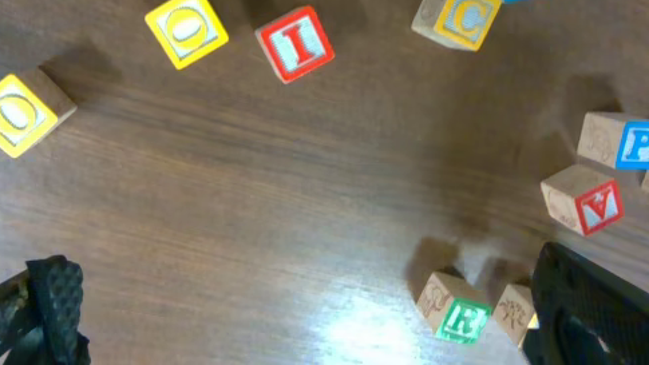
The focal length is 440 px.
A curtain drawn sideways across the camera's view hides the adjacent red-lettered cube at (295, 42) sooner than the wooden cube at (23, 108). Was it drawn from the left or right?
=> right
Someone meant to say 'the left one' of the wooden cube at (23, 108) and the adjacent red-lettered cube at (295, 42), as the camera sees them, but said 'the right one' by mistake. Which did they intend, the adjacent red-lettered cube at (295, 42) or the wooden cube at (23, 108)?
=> the wooden cube
